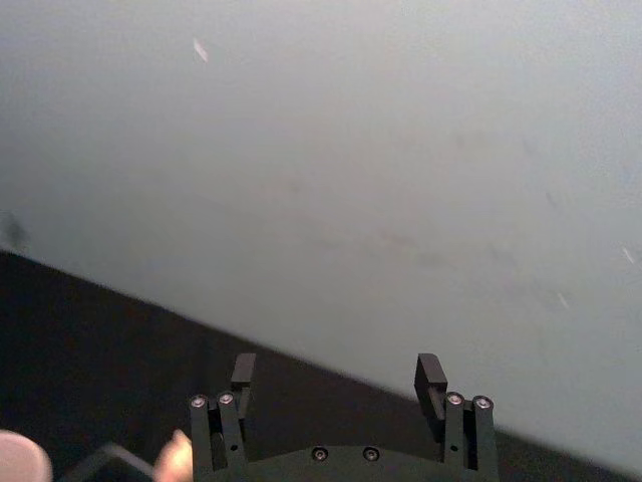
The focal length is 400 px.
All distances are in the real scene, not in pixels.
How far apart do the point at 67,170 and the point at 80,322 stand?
245mm

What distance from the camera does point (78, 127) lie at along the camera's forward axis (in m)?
0.578

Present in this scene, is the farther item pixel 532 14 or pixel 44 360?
pixel 44 360

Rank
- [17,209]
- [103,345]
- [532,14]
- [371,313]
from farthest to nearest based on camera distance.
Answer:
[17,209] → [103,345] → [371,313] → [532,14]

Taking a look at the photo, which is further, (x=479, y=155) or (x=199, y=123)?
(x=199, y=123)

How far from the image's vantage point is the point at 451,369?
0.421 metres

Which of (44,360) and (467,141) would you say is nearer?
(467,141)

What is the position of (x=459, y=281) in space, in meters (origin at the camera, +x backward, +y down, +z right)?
(-0.389, 0.040, 0.139)

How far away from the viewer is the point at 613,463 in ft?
1.228

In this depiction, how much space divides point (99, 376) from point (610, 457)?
0.538 metres

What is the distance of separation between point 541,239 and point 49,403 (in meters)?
0.511

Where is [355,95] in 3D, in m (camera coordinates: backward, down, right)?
(-0.380, -0.140, 0.035)

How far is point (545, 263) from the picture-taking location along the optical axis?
0.349m

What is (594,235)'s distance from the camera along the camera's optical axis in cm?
32.5

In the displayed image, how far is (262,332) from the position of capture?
20.86 inches

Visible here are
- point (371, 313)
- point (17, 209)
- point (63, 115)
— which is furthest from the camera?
point (17, 209)

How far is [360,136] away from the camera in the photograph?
39.1 cm

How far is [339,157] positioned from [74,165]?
448 millimetres

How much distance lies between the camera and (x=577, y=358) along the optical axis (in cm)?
36.1

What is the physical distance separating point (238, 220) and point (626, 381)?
0.428 metres

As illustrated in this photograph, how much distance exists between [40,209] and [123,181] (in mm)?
238

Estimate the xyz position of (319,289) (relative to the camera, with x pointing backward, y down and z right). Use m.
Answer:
(-0.468, 0.057, 0.001)

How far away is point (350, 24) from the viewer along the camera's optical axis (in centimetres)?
36.2
